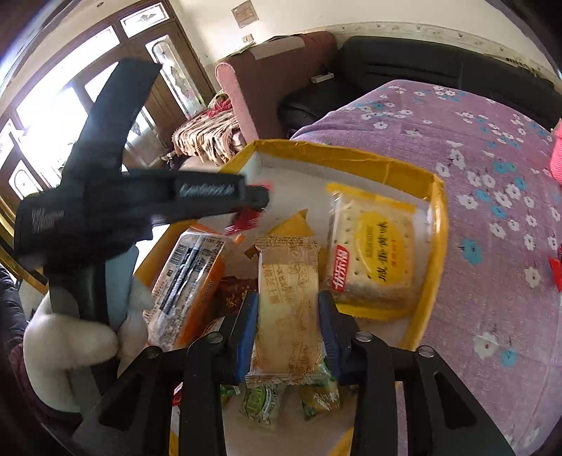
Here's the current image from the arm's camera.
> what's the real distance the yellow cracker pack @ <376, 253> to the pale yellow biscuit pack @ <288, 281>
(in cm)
Approximately 6.3 cm
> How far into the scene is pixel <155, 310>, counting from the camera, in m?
Approximately 0.146 m
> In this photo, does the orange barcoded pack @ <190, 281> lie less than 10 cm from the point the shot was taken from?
No
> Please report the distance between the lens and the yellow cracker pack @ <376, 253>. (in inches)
Approximately 5.4 in
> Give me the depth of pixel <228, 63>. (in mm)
Approximately 798 mm
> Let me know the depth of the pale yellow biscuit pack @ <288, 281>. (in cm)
Approximately 12.0 cm
